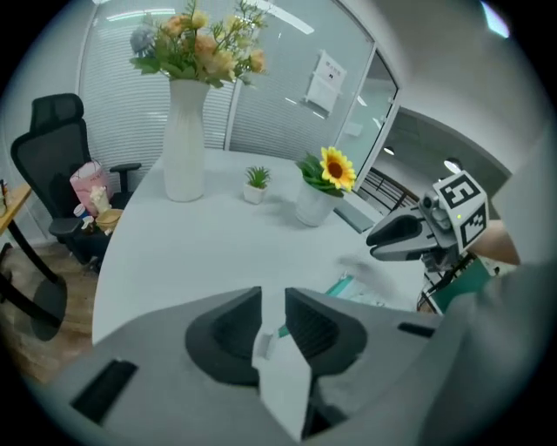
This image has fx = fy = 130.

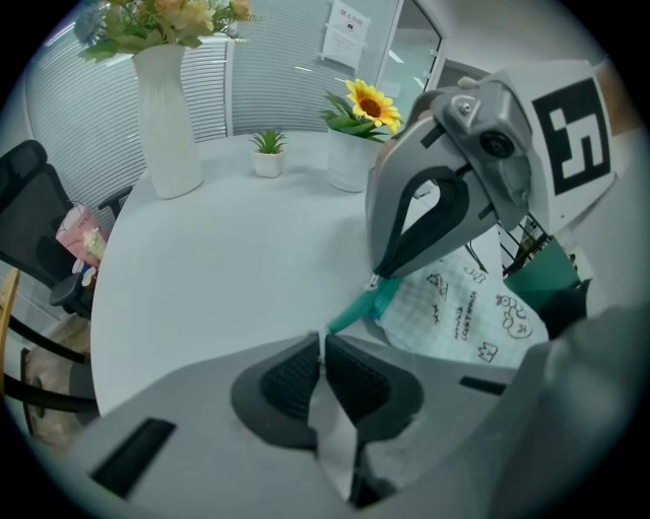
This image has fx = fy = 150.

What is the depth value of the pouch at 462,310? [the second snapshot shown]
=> Approx. 10.8cm.
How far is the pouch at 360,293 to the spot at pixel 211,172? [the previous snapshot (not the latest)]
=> Approx. 52.1cm.
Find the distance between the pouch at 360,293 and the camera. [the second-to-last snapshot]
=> Approx. 17.2cm.
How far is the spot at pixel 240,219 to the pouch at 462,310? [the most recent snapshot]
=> Approx. 26.1cm.
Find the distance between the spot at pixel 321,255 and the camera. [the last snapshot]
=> Approx. 16.0cm.
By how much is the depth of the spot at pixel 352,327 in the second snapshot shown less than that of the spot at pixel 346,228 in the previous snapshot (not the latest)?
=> 25.2cm.
